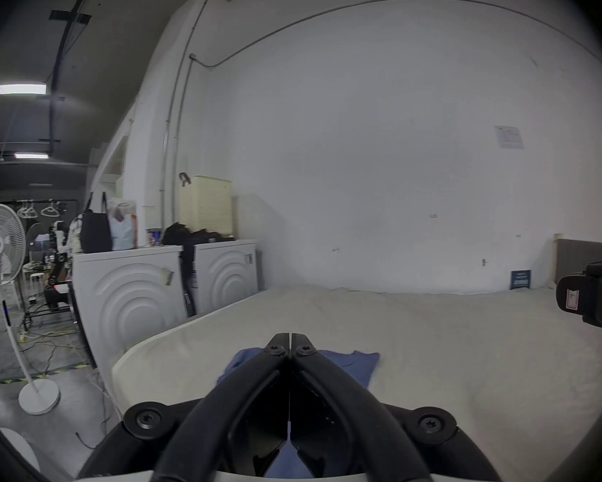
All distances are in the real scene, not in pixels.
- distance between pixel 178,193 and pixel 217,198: 2 feet
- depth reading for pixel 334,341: 2 feet
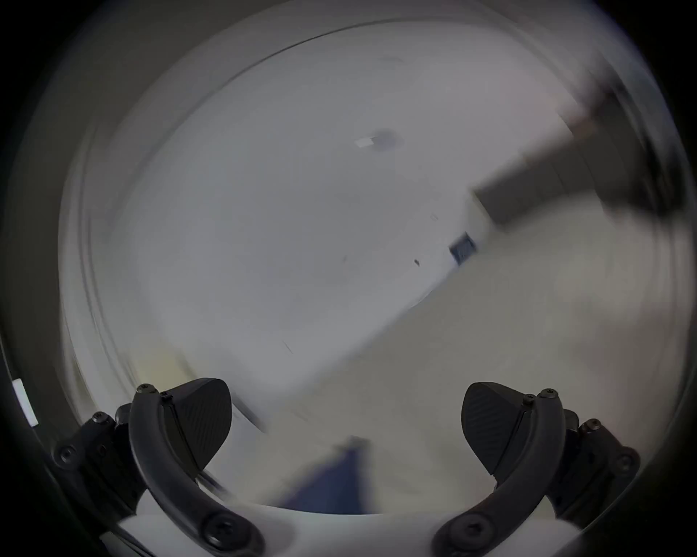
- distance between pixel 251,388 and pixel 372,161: 6 feet
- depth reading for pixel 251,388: 4 feet
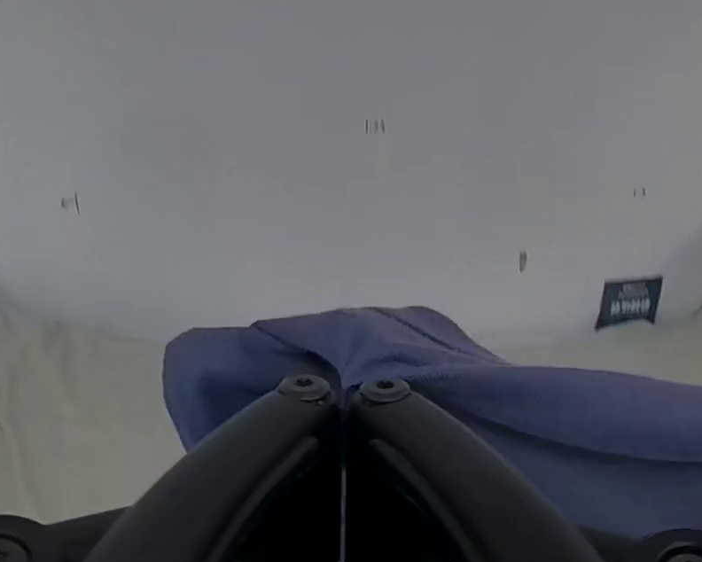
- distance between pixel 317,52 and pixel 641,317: 3 feet
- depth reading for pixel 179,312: 4 feet
